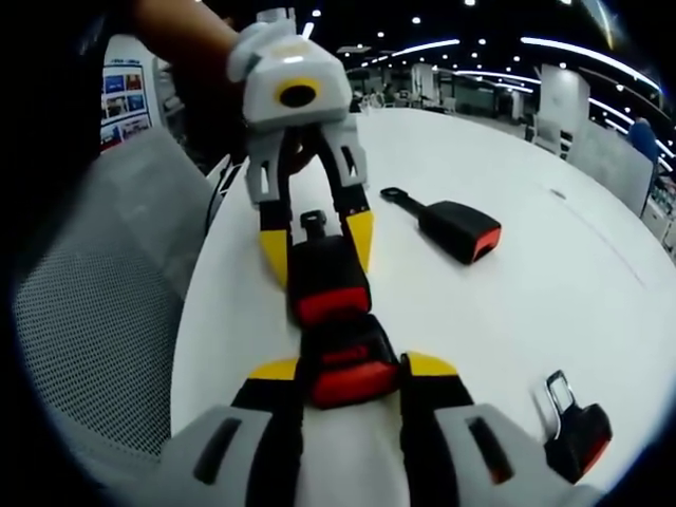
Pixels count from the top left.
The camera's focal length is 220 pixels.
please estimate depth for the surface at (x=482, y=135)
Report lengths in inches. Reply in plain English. Measured from the camera, the surface at (x=482, y=135) is 24.5 in away.
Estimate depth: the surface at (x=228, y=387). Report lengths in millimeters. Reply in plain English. Measured from the camera, the surface at (x=228, y=387) is 113 mm away.
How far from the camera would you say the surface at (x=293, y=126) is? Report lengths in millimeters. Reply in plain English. The surface at (x=293, y=126) appears at a camera distance of 148 mm.
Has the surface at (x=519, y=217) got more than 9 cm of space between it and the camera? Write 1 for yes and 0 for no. 1
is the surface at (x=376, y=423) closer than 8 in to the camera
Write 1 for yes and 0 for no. 1
